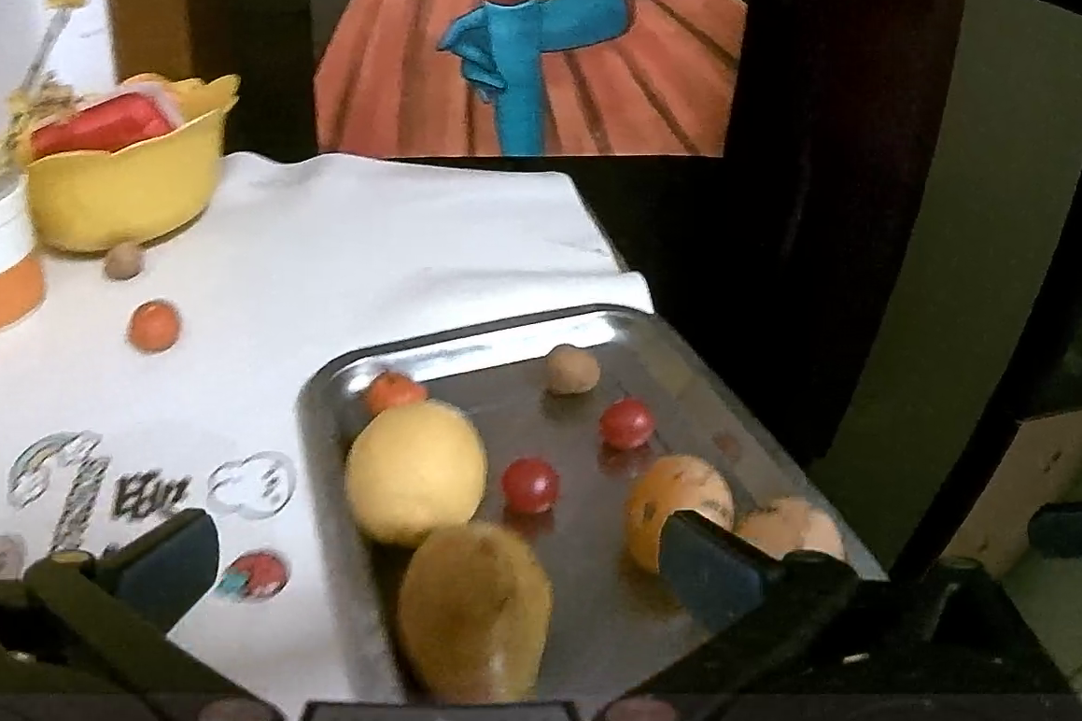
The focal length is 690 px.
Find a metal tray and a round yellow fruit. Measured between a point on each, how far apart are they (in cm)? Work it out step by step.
Metal tray: at (616, 625), depth ≈ 24.5 cm
Round yellow fruit: at (419, 469), depth ≈ 25.8 cm
Difference across the image ≈ 9.7 cm
Depth difference = 25.8 − 24.5 = 1.3 cm
Distance = √(difference across the image² + depth difference²) = √(9.7² + 1.3²) = 9.8 cm
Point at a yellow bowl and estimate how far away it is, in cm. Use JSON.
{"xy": [87, 199], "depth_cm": 44.0}
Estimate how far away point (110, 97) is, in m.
0.45
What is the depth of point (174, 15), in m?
0.56
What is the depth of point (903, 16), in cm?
65.0
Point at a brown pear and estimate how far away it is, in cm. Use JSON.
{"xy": [476, 591], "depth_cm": 20.8}
